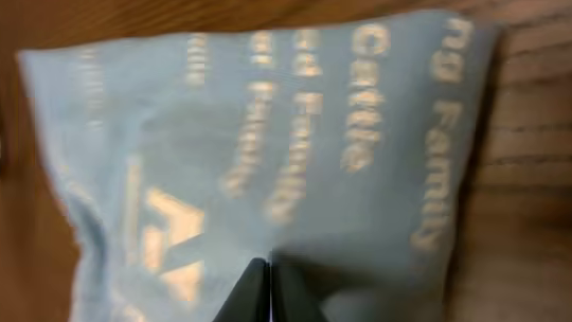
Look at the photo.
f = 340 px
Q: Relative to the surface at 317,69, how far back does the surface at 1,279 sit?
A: Close to 418 millimeters.
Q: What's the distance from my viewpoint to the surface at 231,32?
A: 158 millimeters or so.
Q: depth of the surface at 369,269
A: Approximately 118 millimeters.
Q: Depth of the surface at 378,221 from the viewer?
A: Roughly 114 millimeters from the viewpoint.
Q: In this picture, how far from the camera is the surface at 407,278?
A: 116 millimeters from the camera.
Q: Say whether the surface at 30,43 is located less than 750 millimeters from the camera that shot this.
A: yes
